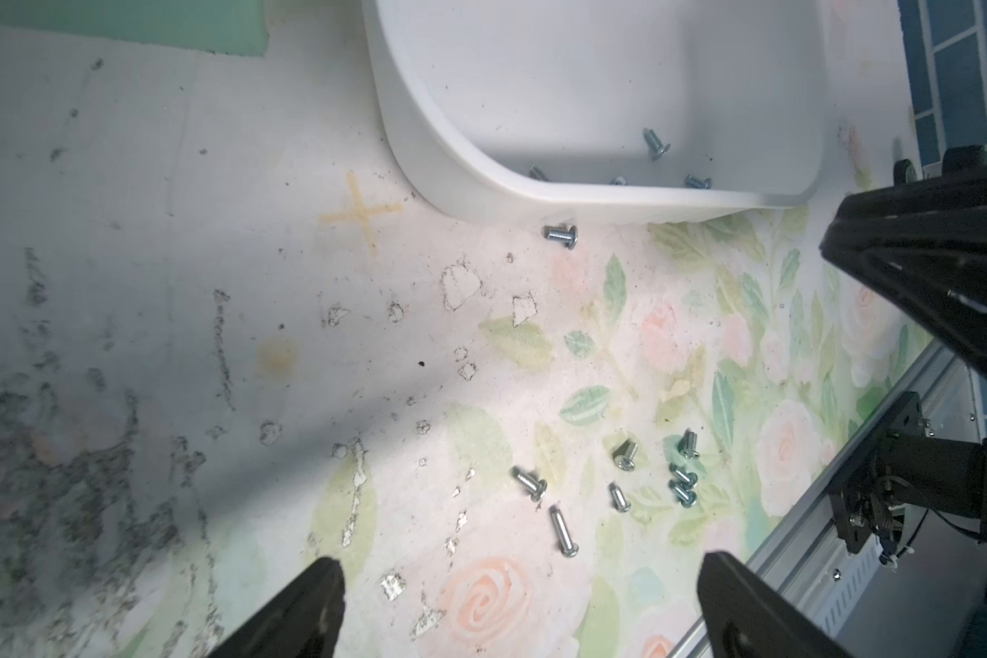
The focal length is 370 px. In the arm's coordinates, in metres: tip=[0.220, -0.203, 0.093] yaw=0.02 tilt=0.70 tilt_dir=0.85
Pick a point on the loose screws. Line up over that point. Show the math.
Loose screws: pixel (621, 498)
Where the gripper would land: (431, 469)
Gap right in the image ≈ 0.109 m
Gap up in the image ≈ -0.029 m
Image right, in the arm's axes = (cos(yaw), sin(yaw)) = (cos(0.02), sin(0.02)) = (1.000, 0.020)
Image up, in the arm's axes = (-sin(yaw), cos(yaw)) = (-0.020, 1.000)
Move = gap right · image right + gap up · image up = 0.109 · (1.000, 0.020) + (-0.029) · (-0.020, 1.000) = (0.110, -0.027) m
Goal = tip + move = (0.220, -0.203) + (0.110, -0.027) = (0.330, -0.230) m
Distance to move = √(0.110² + (-0.027)²) = 0.113 m
Lined up before moving (within 0.02 m)? 0.113 ≥ 0.02, so no
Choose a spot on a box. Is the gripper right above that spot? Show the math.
Box: pixel (440, 157)
Where the gripper would land: (431, 469)
Gap right in the image ≈ -0.013 m, after correcting for the viewing angle (in raw pixels, the point is right of the landing spot)
Gap up in the image ≈ 0.106 m
Image right, in the arm's axes = (cos(yaw), sin(yaw)) = (cos(0.02), sin(0.02)) = (1.000, 0.020)
Image up, in the arm's axes = (-sin(yaw), cos(yaw)) = (-0.020, 1.000)
Move = gap right · image right + gap up · image up = -0.013 · (1.000, 0.020) + 0.106 · (-0.020, 1.000) = (-0.015, 0.106) m
Goal = tip + move = (0.220, -0.203) + (-0.015, 0.106) = (0.205, -0.097) m
Distance to move = √((-0.015)² + 0.106²) = 0.107 m
Lined up (within 0.02 m)? 0.107 ≥ 0.02, so no
